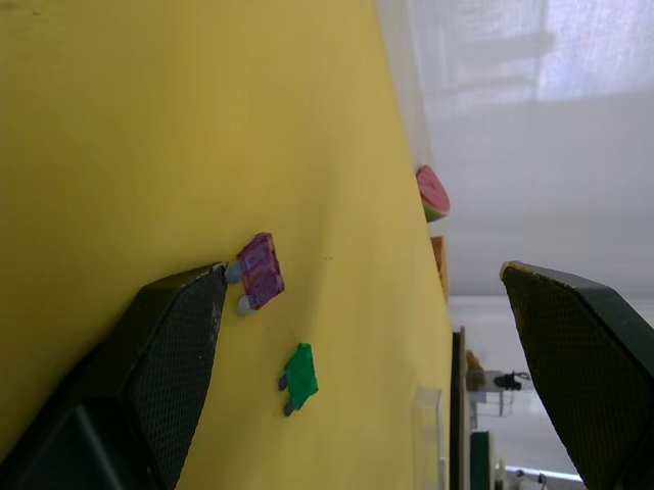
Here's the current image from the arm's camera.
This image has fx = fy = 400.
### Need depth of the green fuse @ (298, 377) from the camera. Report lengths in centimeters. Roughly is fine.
14 cm

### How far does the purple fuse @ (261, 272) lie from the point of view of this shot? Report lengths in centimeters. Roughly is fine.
11 cm

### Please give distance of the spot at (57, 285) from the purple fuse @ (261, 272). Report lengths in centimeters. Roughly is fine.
6 cm

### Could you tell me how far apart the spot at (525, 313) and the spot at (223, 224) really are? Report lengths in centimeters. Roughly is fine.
8 cm

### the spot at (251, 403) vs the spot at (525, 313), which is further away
the spot at (251, 403)

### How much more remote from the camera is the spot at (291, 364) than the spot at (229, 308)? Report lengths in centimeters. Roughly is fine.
3 cm

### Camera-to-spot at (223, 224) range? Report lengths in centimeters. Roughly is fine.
11 cm

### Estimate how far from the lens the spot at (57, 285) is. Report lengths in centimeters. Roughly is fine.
6 cm

